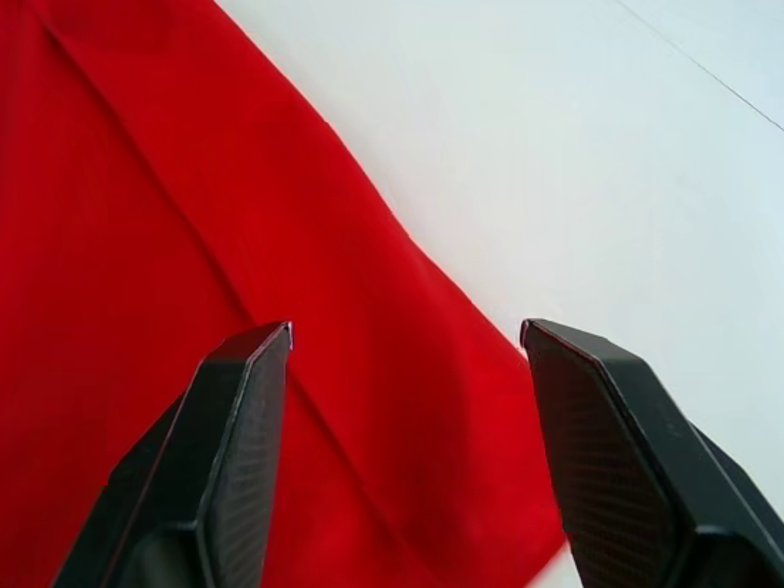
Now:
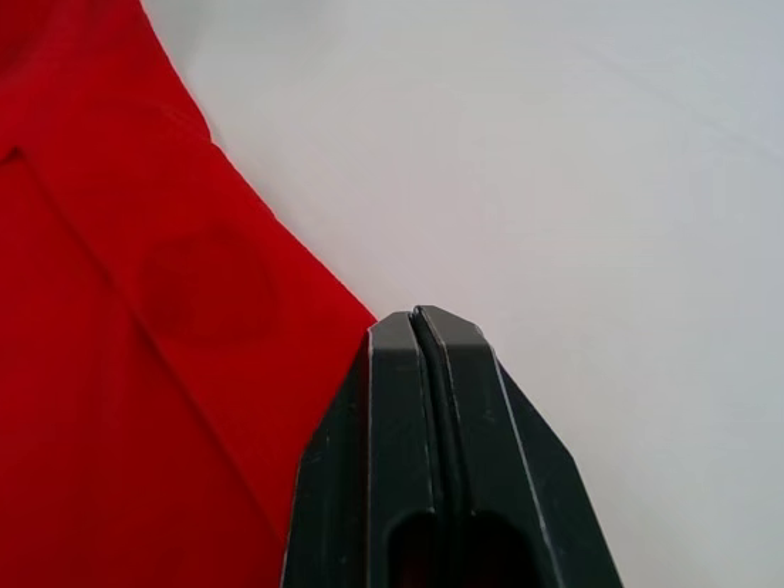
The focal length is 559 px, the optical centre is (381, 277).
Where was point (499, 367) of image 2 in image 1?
on the gripper
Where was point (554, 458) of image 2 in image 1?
on the gripper
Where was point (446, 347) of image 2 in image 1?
on the gripper
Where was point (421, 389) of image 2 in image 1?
on the gripper
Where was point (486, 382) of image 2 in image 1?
on the gripper
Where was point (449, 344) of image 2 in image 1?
on the gripper
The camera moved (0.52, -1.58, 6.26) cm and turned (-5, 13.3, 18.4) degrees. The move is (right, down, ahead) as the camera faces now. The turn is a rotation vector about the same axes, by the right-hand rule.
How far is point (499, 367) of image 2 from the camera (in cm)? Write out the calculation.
In image 1: it moves with the camera, so can't triangulate
Depth by eye ≈ 6.9 cm
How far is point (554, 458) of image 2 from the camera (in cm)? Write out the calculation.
In image 1: it moves with the camera, so can't triangulate
Depth by eye ≈ 6.1 cm
